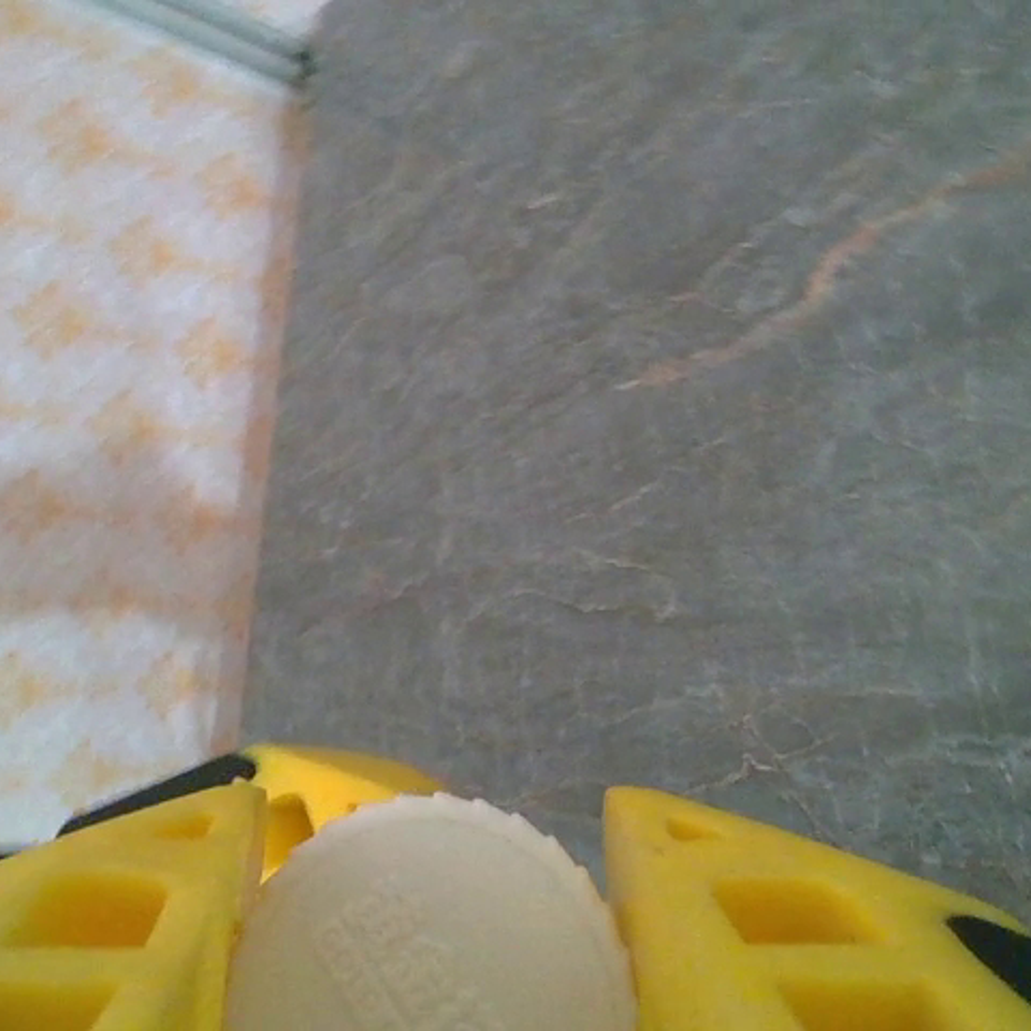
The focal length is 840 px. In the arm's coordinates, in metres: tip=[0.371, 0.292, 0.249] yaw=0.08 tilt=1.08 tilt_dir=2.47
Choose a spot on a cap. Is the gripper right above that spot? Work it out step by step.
Cap: at (430, 935)
Where the gripper would land: right of the picture
Error right in the picture ~ 0.018 m, after correcting for the viewing angle (in raw pixels, the point is left of the landing spot)
Error up in the picture ~ -0.005 m
Picture right, in the arm's axes = (cos(yaw), sin(yaw)) = (cos(0.08), sin(0.08)) = (0.997, 0.080)
Picture up, in the arm's axes = (-sin(yaw), cos(yaw)) = (-0.080, 0.997)
Move = error right * picture right + error up * picture up = 0.018 * (0.997, 0.080) + (-0.005) * (-0.080, 0.997) = (0.018, -0.004) m
New position = tip + move = (0.371, 0.292) + (0.018, -0.004) = (0.389, 0.288) m
Length of the move = sqrt(0.018**2 + (-0.004)**2) = 0.018 m
Lined up (within 0.02 m)? 0.018 < 0.02, so yes
